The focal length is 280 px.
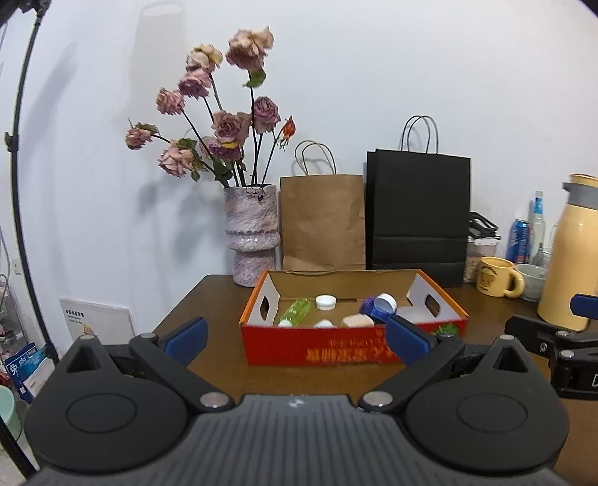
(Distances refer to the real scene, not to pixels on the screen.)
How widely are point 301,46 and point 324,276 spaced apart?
0.60m

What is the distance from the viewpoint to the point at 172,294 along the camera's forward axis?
0.82m

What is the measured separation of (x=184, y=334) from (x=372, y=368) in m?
0.32

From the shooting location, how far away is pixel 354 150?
67.9 cm

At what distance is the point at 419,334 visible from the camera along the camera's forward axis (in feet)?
0.34

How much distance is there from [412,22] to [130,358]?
0.93m

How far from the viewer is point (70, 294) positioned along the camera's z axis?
2.811 feet

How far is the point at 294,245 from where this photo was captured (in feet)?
2.28

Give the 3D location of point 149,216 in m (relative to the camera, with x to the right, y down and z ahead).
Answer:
(-0.448, -0.099, 0.756)

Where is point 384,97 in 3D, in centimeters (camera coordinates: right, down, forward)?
(23.0, -40.0, 63.5)

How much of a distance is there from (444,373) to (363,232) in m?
0.60

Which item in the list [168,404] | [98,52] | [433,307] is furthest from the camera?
[98,52]

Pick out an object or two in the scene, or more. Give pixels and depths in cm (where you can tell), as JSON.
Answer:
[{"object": "red box", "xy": [299, 346], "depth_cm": 36.0}, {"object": "thermos", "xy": [568, 258]}]

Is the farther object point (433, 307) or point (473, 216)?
point (473, 216)

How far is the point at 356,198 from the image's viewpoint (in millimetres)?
654

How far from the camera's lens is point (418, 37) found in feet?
1.88

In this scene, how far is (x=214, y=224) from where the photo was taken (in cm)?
75.1
